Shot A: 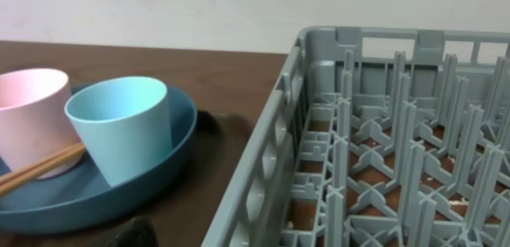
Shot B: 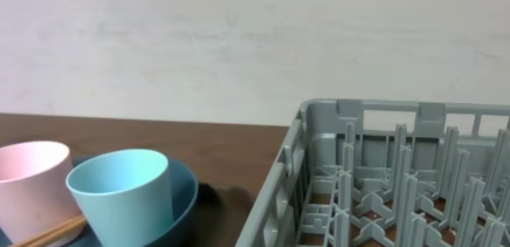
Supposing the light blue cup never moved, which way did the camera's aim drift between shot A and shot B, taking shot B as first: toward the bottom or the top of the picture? the bottom
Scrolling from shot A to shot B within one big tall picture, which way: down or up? up
